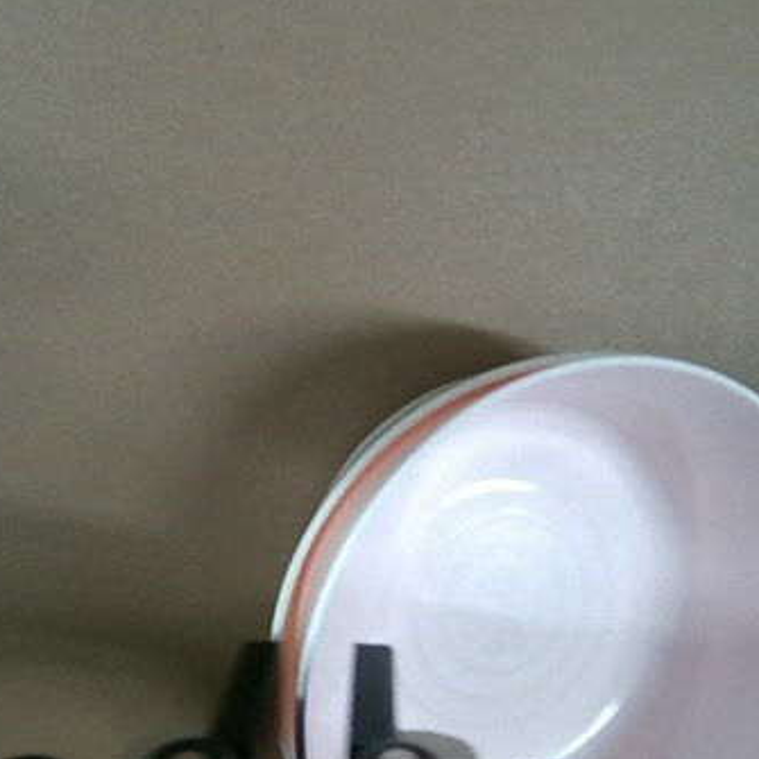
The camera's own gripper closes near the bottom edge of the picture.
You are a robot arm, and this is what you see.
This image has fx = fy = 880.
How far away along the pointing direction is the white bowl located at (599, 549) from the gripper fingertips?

3.9 centimeters

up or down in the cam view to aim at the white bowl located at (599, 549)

up

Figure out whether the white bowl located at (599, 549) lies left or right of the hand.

right

